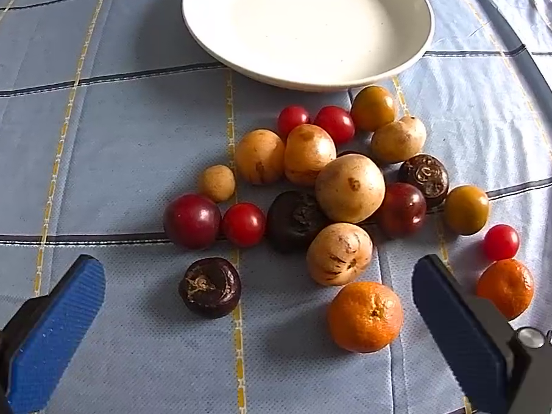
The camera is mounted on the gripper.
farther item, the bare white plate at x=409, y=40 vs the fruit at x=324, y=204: bare white plate
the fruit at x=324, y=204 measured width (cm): 4.6
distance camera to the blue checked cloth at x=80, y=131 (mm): 315
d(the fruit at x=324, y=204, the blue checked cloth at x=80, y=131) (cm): 22.4
